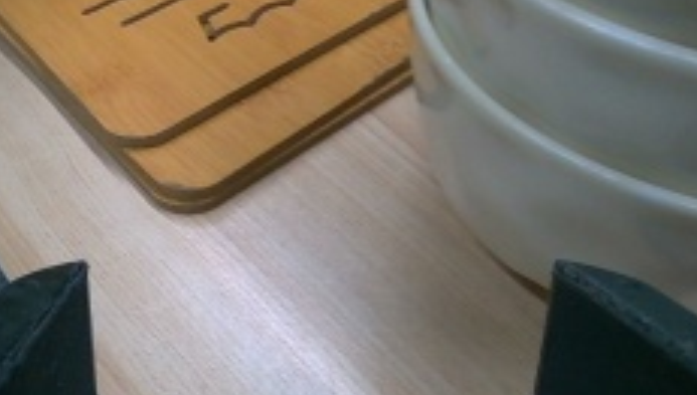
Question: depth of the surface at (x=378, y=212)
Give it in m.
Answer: 0.19 m.

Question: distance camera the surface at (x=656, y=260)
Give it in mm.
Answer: 121 mm.

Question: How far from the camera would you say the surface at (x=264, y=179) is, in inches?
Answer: 8 in.

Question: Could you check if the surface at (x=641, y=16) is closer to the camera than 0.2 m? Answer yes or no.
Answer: Yes.

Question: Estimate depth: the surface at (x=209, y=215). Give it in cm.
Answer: 19 cm.

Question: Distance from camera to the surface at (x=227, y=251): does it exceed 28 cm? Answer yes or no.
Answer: No.

